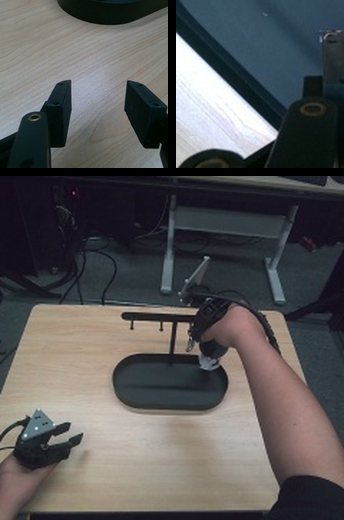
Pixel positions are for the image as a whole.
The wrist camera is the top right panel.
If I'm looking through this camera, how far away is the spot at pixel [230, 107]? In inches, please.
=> Close to 11.9 in.
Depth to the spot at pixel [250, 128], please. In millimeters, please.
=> Around 302 mm.
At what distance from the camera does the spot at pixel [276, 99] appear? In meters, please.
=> Close to 0.290 m.
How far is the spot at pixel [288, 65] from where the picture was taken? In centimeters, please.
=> Close to 28.3 cm.
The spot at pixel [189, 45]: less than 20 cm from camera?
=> no
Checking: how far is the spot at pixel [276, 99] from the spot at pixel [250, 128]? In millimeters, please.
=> Somewhere around 37 mm.
